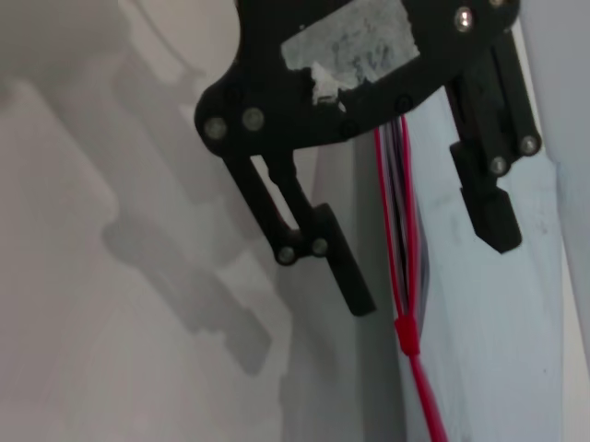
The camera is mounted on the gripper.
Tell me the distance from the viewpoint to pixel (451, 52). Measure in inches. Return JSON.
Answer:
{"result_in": 6.5}
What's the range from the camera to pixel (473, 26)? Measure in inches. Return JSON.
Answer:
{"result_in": 6.3}
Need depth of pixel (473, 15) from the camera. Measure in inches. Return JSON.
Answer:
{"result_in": 6.3}
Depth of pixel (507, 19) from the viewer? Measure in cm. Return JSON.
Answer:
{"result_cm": 15.9}
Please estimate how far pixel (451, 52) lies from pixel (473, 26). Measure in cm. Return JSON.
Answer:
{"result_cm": 0.9}
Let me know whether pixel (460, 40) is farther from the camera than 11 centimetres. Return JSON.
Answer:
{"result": true}
